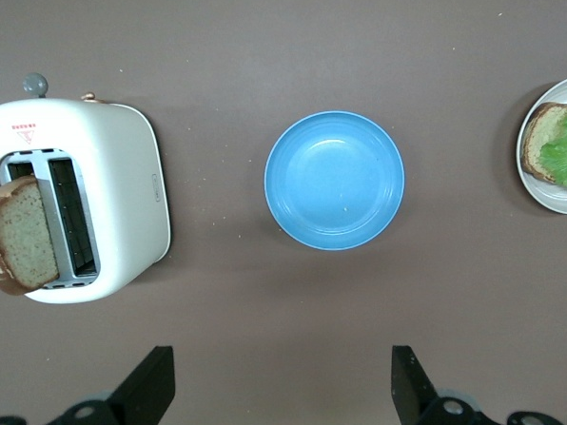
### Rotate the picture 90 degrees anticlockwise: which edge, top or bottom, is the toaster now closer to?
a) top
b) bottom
b) bottom

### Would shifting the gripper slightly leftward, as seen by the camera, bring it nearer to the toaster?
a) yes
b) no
a) yes

